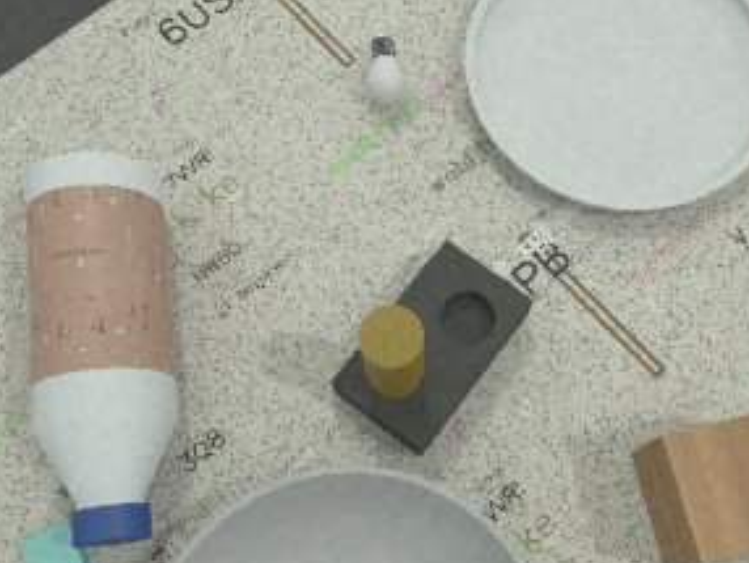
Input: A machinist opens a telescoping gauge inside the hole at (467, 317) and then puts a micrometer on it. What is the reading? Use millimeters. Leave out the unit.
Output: 24
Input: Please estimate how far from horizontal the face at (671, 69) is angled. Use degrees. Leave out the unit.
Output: 0
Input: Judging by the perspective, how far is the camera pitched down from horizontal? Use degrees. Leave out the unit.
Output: 70
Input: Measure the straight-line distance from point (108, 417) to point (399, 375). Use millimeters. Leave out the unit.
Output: 113
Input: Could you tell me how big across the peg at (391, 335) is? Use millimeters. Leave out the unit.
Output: 24
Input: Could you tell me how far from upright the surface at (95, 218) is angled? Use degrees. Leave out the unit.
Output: 73
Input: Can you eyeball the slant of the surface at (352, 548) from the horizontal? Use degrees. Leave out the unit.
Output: 27
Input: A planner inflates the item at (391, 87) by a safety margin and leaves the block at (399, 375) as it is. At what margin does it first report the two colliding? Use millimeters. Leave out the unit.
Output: 81
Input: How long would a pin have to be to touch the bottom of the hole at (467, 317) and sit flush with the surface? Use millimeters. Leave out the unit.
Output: 8
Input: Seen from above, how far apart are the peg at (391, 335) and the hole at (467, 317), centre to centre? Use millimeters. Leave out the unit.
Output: 40
